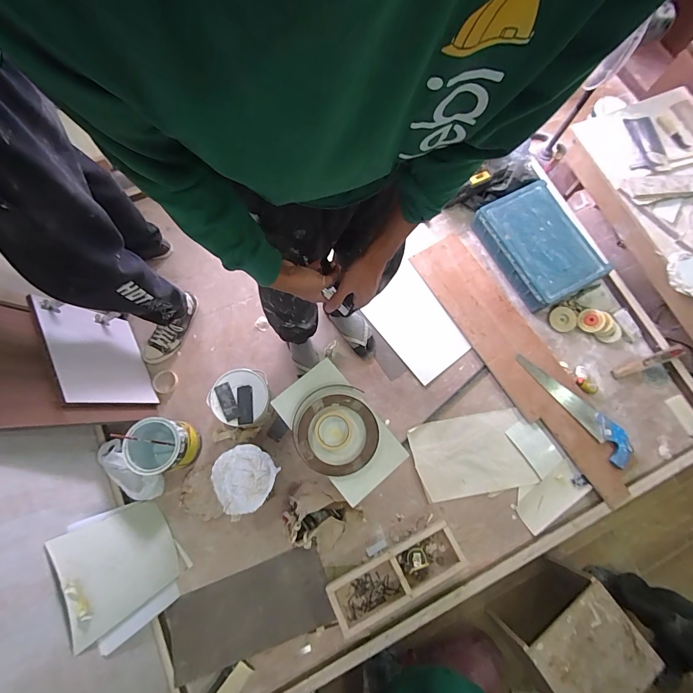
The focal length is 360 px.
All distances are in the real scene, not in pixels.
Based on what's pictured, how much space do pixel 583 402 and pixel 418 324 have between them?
670 mm

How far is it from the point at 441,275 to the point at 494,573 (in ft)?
3.527

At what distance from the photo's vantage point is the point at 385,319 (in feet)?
4.814

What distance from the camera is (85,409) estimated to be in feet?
3.312

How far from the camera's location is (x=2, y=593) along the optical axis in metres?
0.715

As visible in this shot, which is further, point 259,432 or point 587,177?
point 587,177

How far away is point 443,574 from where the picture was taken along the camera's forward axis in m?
1.134

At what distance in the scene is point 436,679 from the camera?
1074mm

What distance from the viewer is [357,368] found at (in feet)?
4.555

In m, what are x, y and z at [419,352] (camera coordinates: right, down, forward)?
(0.286, 0.024, 1.415)

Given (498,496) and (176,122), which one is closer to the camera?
(176,122)

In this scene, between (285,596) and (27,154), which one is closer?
(27,154)

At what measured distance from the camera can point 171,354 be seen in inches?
52.81

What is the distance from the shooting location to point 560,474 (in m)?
1.296

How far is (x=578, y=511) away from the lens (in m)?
1.252

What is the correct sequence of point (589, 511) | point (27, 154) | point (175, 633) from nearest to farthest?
1. point (27, 154)
2. point (175, 633)
3. point (589, 511)

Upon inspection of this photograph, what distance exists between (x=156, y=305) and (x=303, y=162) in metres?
0.979

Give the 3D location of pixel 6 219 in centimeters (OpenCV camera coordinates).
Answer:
(-65.5, -24.4, 69.7)

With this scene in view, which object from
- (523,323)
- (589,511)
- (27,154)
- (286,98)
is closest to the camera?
(286,98)

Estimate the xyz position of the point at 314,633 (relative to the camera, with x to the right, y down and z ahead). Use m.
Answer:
(-0.100, 0.890, 1.124)

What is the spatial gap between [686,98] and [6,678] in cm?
295.7

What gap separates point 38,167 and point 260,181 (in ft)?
1.973

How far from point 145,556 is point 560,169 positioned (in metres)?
2.279
